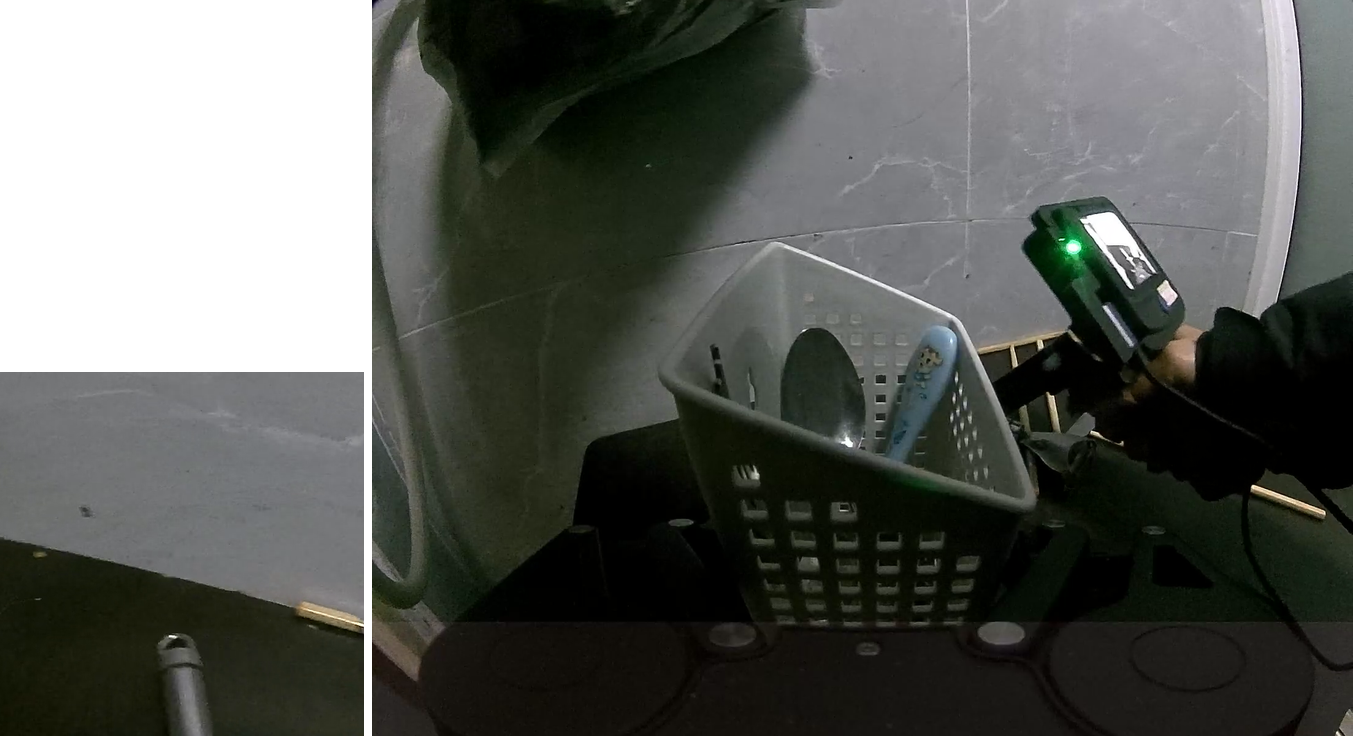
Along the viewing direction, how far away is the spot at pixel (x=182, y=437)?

Approx. 19.1 cm

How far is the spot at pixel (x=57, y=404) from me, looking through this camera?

Approx. 19.9 cm

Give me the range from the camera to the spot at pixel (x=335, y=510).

Approx. 18.8 cm

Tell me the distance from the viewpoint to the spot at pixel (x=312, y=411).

Approx. 16.9 cm

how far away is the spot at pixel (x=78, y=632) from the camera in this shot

Approx. 21.1 cm

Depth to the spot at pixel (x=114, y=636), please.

Approx. 21.0 cm

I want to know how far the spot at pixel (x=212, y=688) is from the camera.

Approx. 18.9 cm

